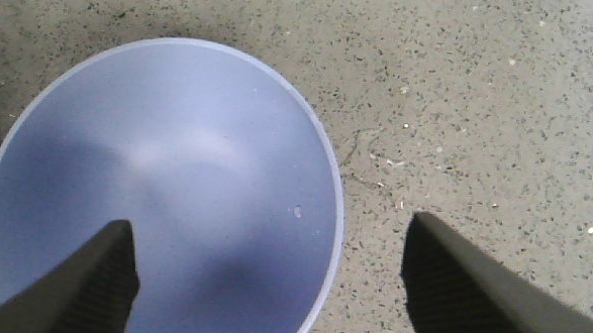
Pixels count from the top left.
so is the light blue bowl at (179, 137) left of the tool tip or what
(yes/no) Yes.
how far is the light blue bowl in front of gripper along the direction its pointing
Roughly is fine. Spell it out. Sixteen centimetres.
